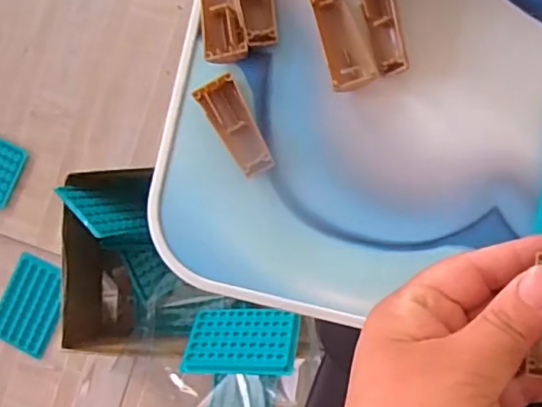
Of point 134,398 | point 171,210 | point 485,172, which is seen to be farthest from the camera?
point 134,398

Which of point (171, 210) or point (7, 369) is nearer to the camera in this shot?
point (171, 210)

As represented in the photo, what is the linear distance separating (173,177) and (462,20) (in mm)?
159

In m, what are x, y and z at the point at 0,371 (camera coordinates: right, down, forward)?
(-0.398, 0.249, 0.892)

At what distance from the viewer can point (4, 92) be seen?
0.91 metres

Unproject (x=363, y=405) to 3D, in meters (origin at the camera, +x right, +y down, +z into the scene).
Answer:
(0.034, 0.074, 0.209)

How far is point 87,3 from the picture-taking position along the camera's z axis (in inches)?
35.89

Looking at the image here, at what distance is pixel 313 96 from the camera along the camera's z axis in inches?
10.94

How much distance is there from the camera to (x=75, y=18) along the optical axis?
2.975 feet

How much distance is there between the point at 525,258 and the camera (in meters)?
0.23

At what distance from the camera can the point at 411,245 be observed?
26.5cm

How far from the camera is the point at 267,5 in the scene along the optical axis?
281 millimetres

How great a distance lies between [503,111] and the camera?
0.26 m

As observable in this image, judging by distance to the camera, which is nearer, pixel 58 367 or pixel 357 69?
pixel 357 69

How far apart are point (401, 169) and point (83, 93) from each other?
771 millimetres

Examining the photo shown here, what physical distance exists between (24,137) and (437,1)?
785mm

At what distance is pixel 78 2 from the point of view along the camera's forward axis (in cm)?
90.5

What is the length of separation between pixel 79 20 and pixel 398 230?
791 millimetres

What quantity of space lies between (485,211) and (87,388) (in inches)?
29.50

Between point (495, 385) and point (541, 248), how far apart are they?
2.50 inches

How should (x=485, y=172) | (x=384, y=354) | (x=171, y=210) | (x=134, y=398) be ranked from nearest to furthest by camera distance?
(x=384, y=354) → (x=485, y=172) → (x=171, y=210) → (x=134, y=398)

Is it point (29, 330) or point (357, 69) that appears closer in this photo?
point (357, 69)

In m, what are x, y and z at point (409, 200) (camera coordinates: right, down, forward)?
(0.064, -0.002, 0.263)
